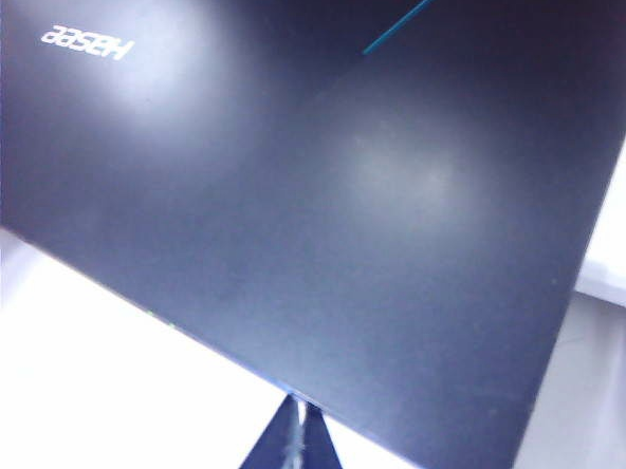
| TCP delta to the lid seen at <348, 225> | right: 0.01 meters, up: 0.02 meters, forward: 0.03 meters |
